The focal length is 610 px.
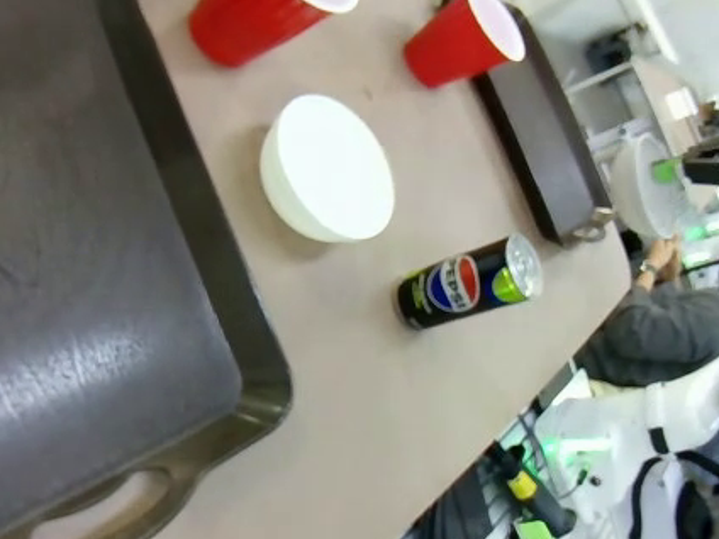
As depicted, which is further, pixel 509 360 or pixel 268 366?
pixel 509 360

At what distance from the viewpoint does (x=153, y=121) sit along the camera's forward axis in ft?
1.241

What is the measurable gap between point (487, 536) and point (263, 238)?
52.3 centimetres

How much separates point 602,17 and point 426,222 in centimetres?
480.2

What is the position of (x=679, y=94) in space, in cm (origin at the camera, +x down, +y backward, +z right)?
(-80.7, -245.7, 144.5)

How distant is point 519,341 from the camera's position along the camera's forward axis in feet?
2.091

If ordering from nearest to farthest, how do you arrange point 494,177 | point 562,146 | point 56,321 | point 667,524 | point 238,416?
point 56,321, point 238,416, point 494,177, point 562,146, point 667,524

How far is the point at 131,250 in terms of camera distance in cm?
35.0

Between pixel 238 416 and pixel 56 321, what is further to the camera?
pixel 238 416

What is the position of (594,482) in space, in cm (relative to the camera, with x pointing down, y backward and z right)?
(33.3, -90.2, 38.4)

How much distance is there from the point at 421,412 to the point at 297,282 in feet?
0.492

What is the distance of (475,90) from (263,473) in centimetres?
56.7

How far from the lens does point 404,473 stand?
1.473 feet

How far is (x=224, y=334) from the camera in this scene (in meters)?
0.383

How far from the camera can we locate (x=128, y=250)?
349 millimetres

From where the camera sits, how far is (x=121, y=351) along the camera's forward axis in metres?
0.326

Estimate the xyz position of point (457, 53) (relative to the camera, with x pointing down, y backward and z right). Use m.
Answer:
(-0.224, -0.609, 0.103)

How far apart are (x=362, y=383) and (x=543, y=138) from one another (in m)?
0.538

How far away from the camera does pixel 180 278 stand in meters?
0.371

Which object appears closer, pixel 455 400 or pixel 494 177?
pixel 455 400

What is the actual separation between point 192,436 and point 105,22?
11.14 inches

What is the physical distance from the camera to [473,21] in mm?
569

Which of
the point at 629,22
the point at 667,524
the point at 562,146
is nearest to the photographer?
the point at 562,146
